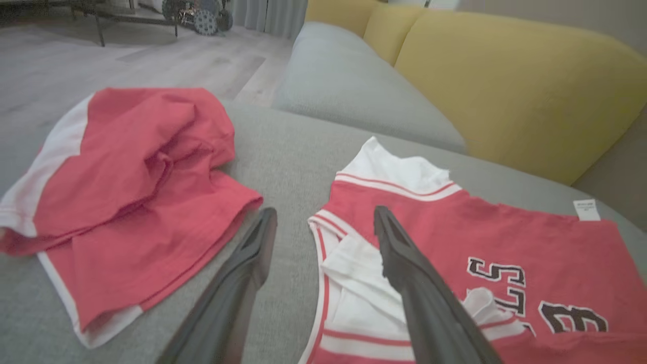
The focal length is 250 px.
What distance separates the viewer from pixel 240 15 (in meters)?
3.056

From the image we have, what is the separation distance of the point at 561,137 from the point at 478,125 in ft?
0.660

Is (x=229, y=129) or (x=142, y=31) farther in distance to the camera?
(x=142, y=31)

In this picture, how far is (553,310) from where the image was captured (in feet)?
0.745

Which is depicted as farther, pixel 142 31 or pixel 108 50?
pixel 142 31

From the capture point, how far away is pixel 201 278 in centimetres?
17.6

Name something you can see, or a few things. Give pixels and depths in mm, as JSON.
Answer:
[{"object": "red jersey", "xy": [506, 237], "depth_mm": 289}, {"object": "yellow backrest", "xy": [506, 86], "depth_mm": 667}]

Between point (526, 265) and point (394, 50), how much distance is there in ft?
5.390

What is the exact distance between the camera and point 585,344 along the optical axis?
202mm

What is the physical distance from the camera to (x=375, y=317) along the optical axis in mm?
179

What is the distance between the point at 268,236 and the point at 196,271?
0.387ft

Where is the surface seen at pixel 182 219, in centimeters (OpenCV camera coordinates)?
(-10.8, 2.0, 18.8)

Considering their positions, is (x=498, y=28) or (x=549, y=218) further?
(x=498, y=28)

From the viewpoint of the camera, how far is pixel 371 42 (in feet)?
6.874

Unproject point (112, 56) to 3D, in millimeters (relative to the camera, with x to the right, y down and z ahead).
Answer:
(-1216, -793, 1365)

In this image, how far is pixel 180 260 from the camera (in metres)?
0.176

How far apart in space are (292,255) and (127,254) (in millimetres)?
118

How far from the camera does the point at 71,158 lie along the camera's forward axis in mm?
206
